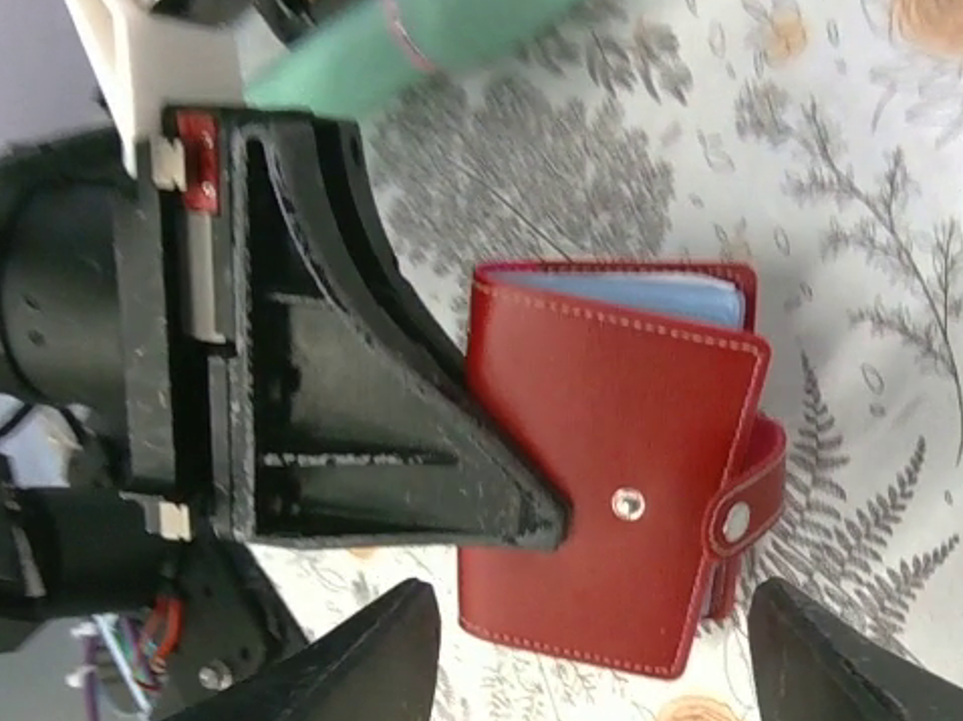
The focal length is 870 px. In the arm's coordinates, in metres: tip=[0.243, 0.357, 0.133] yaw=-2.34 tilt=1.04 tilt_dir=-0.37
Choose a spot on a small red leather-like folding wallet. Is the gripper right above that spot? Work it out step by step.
Small red leather-like folding wallet: pixel (621, 359)
Going straight down, the gripper lands at: (839, 569)
Error right in the image: about -0.030 m
Error up in the image: about 0.054 m
Image right, in the arm's axes = (cos(yaw), sin(yaw)) = (cos(-2.34), sin(-2.34)) = (-0.696, -0.718)
Image up, in the arm's axes = (-sin(yaw), cos(yaw)) = (0.718, -0.696)
Move = error right * image right + error up * image up = -0.030 * (-0.696, -0.718) + 0.054 * (0.718, -0.696) = (0.060, -0.016) m
New position = tip + move = (0.243, 0.357) + (0.060, -0.016) = (0.303, 0.341) m
Length of the move = sqrt(0.060^2 + (-0.016)^2) = 0.062 m
Lined up (within 0.02 m)? 0.062 >= 0.02, so no
